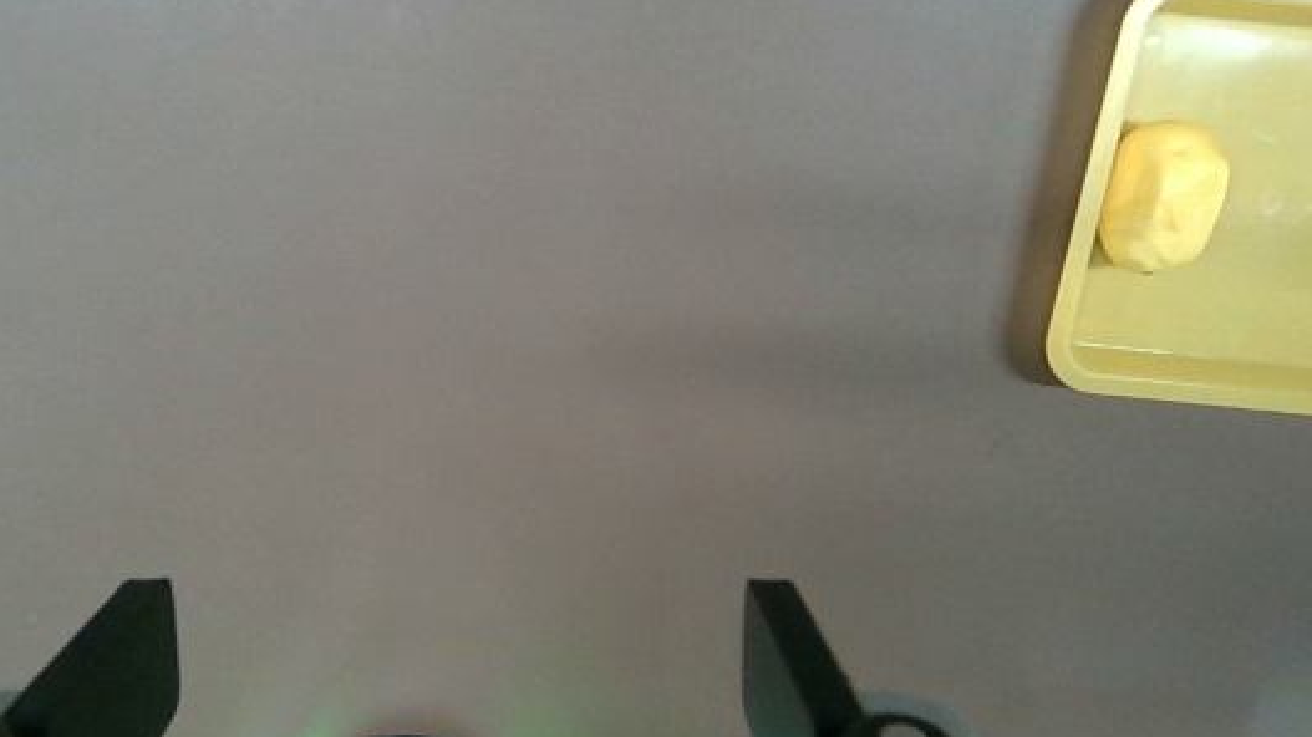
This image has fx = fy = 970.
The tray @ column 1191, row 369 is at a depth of 62.4 cm.
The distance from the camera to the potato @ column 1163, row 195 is 56.2 cm.
